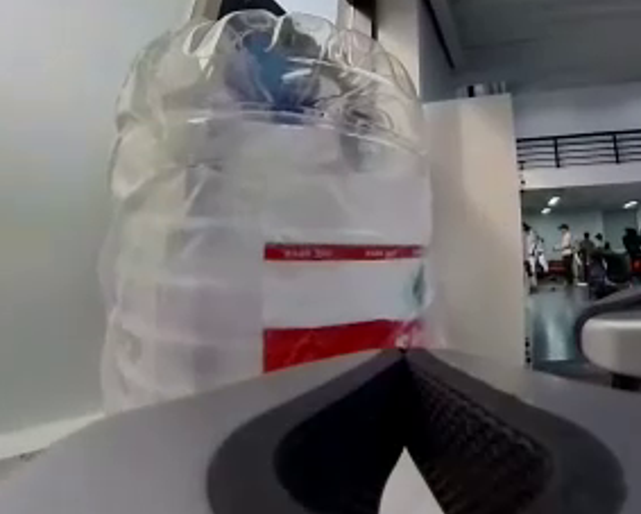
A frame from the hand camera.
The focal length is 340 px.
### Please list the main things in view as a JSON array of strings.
["clear plastic container", "red and white label", "gripper fingers", "pale panels", "people in the background", "dark railing"]

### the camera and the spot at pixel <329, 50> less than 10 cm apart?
no

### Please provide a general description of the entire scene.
A large, clear plastic container with a red and white label stands directly in front of a gripper with dark, textured fingertips. Pale panels are visible on either side of the container. To the right, the view opens into a large indoor space with several people and a dark railing above them.

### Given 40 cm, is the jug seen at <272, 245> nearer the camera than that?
yes

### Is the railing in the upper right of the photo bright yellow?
No, it is black.

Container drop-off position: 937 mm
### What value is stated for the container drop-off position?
The stated container drop-off position is 937 mm.

